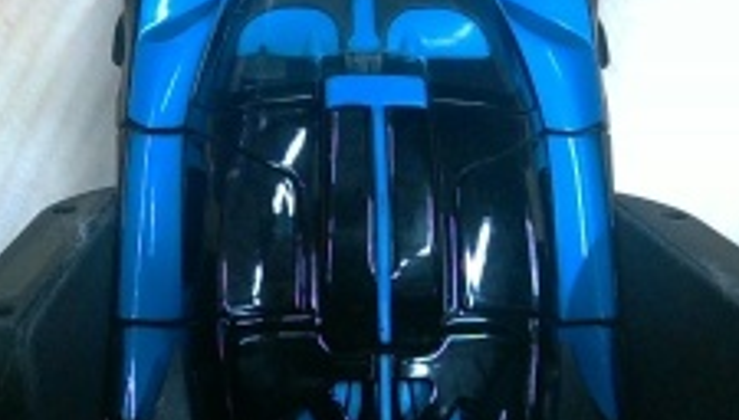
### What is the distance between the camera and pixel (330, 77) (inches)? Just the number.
3.2

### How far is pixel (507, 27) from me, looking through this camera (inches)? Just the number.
3.4

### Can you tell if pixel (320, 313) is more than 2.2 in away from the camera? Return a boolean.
True

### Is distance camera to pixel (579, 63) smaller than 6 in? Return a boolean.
True

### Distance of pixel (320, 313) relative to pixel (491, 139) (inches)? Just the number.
1.1

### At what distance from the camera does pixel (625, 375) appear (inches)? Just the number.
3.3

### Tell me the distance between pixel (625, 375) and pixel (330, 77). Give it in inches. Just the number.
1.9

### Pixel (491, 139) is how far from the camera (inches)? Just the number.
3.2

